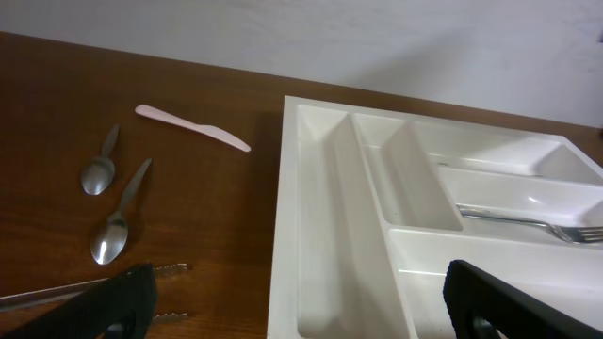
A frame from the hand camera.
The side-to-side move that centers the gripper on the spoon at pixel (x=107, y=244) is 0.160 m left.
Measured from the fingertips, the fork is 0.433 m away.
